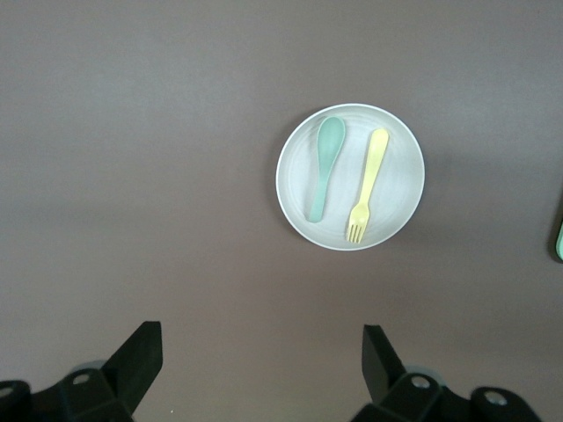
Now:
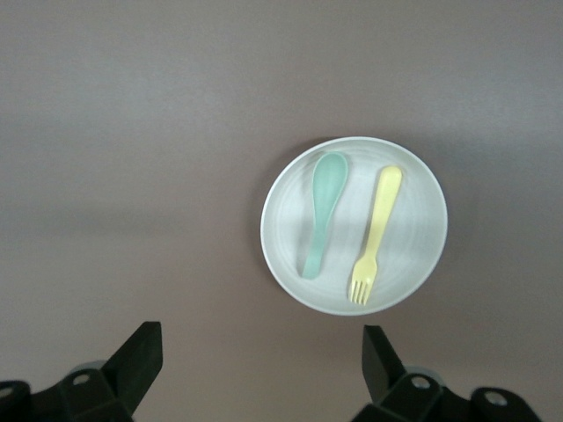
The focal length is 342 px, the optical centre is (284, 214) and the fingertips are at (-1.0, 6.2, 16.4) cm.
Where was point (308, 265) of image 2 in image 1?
[313, 211]
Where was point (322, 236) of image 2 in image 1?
[325, 187]
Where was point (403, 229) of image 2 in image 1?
[390, 181]
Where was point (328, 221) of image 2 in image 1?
[329, 174]
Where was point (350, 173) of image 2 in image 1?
[347, 135]
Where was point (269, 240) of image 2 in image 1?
[283, 190]
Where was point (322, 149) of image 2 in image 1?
[324, 114]
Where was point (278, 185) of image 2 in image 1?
[290, 143]
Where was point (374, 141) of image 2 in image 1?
[366, 107]
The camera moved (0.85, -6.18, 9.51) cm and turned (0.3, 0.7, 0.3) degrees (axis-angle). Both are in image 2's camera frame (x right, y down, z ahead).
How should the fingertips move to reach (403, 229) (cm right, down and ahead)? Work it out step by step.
Same point in image 1: (390, 181)
Lens distortion: small
With the camera's turn undone = (390, 181) rotated by (-0.3, -0.7, -0.3) degrees = (385, 182)
Shift in y = 182 − 229 = -47 px
Pixels from centre = 182 − 214 = -32 px
Depth = (focal length × move down − pixels from centre × move ahead) / shift = (342 × (-6.18) − (-32) × 9.51) / (-47) = (-2113.56 − (-304.32)) / (-47) = -1809.24 / (-47) = 38.5 cm
Right of the camera = (x − centre x) × depth / focal length = (403 − 284) × 38.5 / 342 = 13.4 cm
Down from the camera = (y − centre y) × depth / focal length = (229 − 214) × 38.5 / 342 = 1.7 cm
Offset = (right, down, depth) − fingertips = (13.4, 1.7, 38.5) − (-1.0, 6.2, 16.4) = (14.4, -4.5, 22.1) cm
Between the fingers? no
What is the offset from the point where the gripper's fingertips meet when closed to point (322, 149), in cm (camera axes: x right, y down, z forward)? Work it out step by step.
Same point in image 1: (324, 114)
Lens distortion: small
With the camera's turn undone = (324, 114) rotated by (-0.3, -0.7, -0.3) degrees = (319, 116)
Shift in y = 116 − 149 = -33 px
Pixels from centre = 116 − 214 = -98 px
Depth = (focal length × move down − pixels from centre × move ahead) / shift = (342 × (-6.18) − (-98) × 9.51) / (-33) = (-2113.56 − (-931.98)) / (-33) = -1181.58 / (-33) = 35.8 cm
Right of the camera = (x − centre x) × depth / focal length = (322 − 284) × 35.8 / 342 = 4.0 cm
Down from the camera = (y − centre y) × depth / focal length = (149 − 214) × 35.8 / 342 = -6.8 cm
Offset = (right, down, depth) − fingertips = (4.0, -6.8, 35.8) − (-1.0, 6.2, 16.4) = (5.0, -13.0, 19.4) cm
Between the fingers? no
